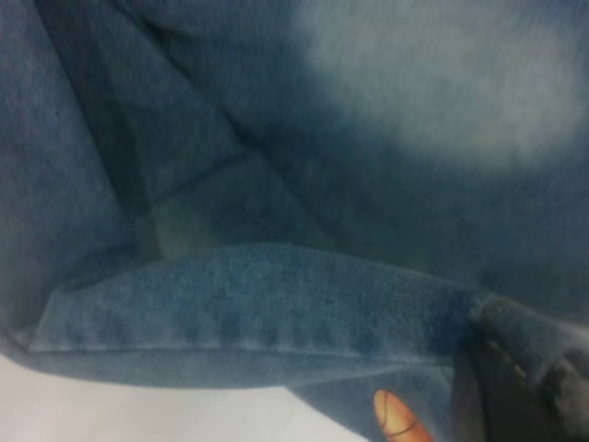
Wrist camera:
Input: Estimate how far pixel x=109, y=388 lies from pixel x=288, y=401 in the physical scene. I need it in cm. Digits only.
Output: 11.7
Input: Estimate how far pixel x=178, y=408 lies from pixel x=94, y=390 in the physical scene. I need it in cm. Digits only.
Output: 5.8
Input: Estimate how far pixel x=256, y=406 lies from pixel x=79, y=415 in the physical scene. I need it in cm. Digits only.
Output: 11.8
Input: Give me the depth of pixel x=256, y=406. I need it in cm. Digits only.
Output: 33.5
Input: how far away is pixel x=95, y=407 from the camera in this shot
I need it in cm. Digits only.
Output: 35.9
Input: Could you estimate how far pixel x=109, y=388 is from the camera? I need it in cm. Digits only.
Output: 35.8
